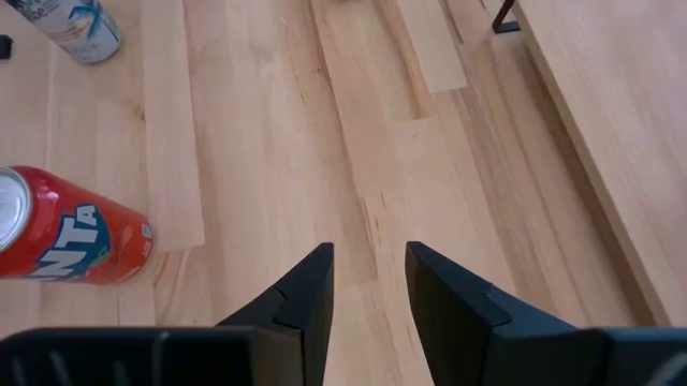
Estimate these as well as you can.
The distance from the camera to the surface at 257,125 comes out to 33.4 cm.
In camera coordinates, the surface at 179,75 has a depth of 35.0 cm.
The depth of the surface at 599,212 is 31.1 cm.
Between the surface at 483,241 and the surface at 192,58, the one more in the foreground is the surface at 483,241.
